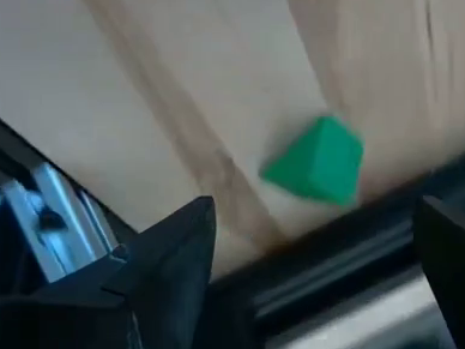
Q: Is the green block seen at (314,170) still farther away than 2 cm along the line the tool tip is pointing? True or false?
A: true
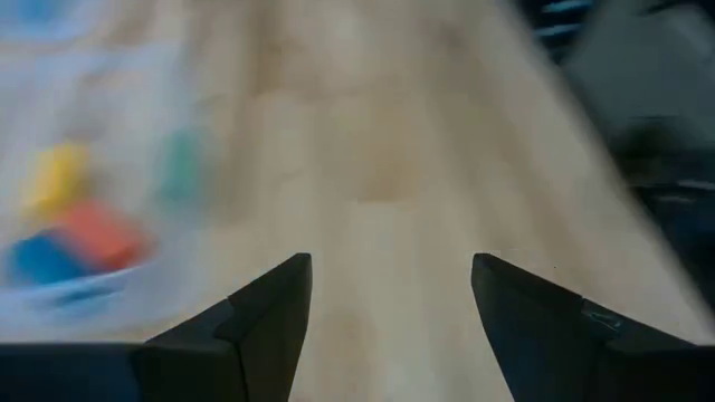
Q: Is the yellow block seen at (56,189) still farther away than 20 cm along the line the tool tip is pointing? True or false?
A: false
